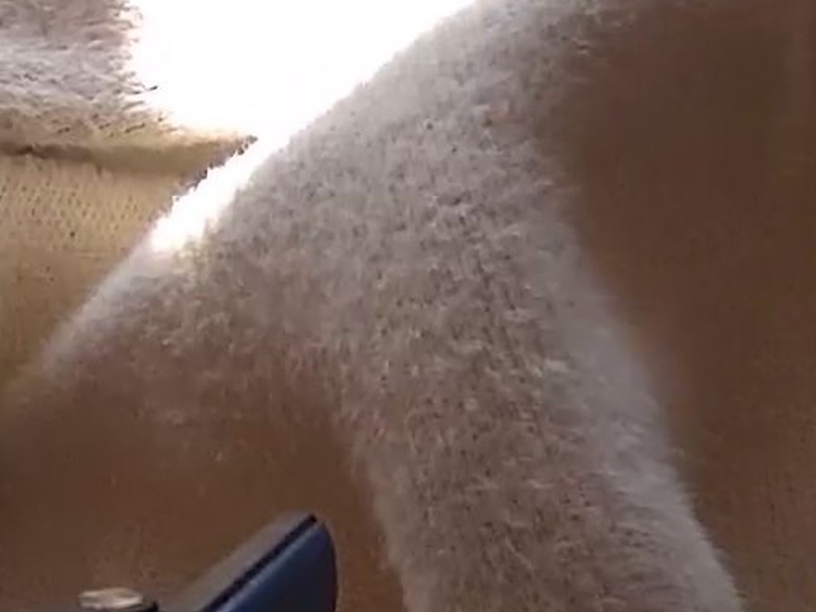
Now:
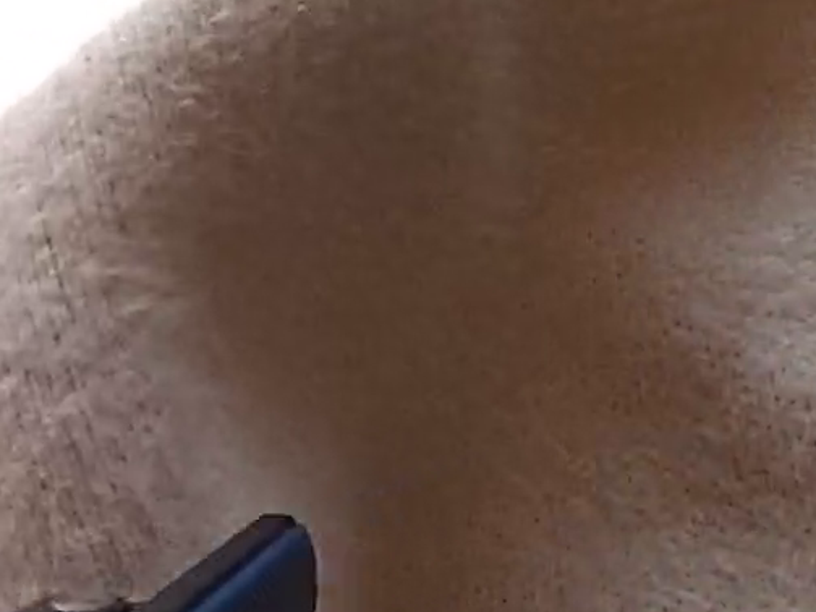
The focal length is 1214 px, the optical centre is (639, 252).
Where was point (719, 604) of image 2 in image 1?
out of view
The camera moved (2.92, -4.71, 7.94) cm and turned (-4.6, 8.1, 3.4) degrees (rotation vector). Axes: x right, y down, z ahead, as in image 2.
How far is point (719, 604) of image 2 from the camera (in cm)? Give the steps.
In image 1: out of view, so can't triangulate
Estimated depth ≈ 21.7 cm
